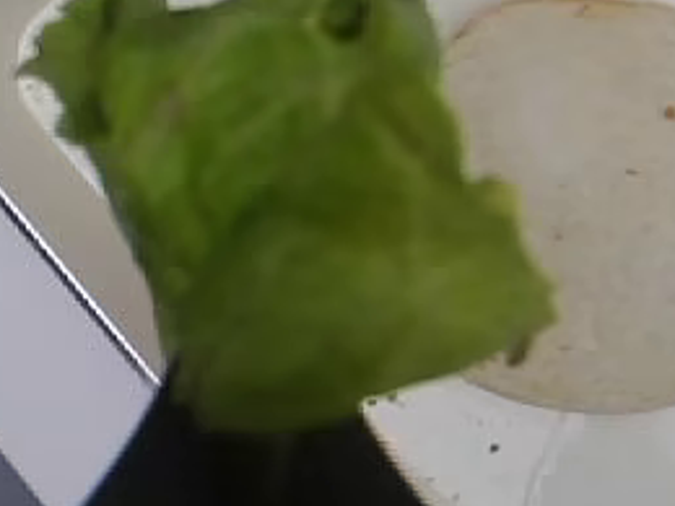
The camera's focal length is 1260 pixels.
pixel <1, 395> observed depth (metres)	0.340
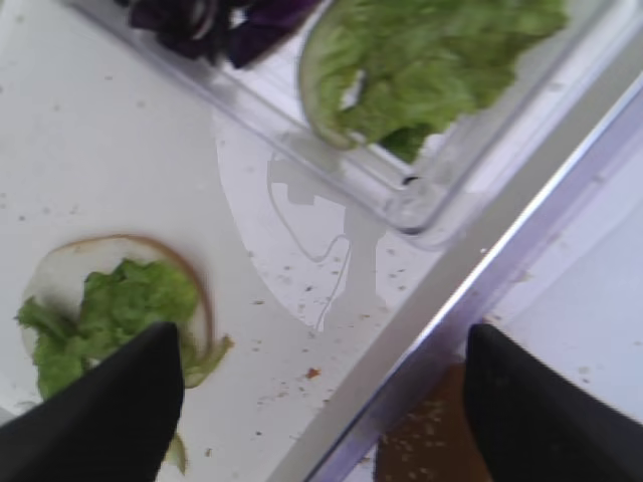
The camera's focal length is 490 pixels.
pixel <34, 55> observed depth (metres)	0.226
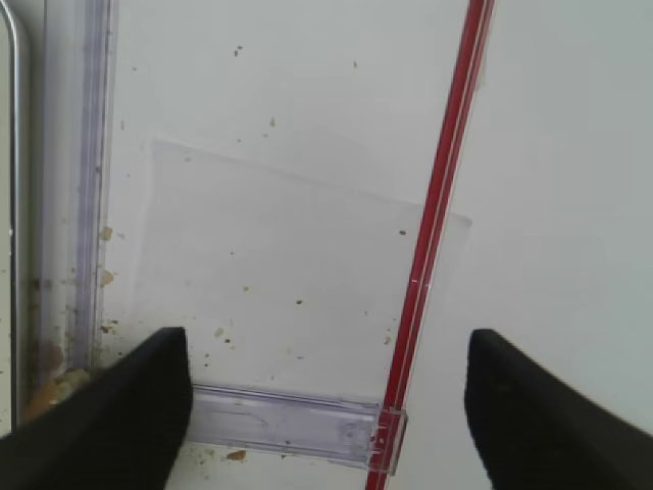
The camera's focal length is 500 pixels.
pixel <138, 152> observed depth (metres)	0.233
